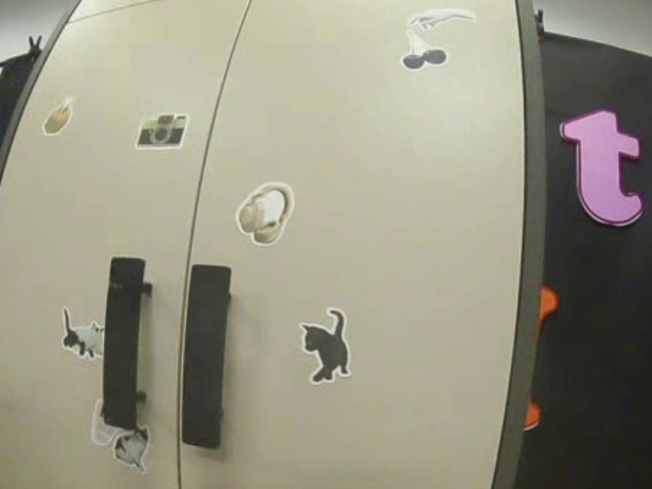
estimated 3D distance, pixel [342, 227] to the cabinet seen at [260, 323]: 3.8 inches.
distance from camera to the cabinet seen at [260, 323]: 12.6 inches.
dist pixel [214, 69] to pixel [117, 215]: 6.5 inches.
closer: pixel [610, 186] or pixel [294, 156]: Pixel [294, 156].
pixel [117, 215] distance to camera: 14.1 inches.
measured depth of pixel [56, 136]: 15.3 inches.
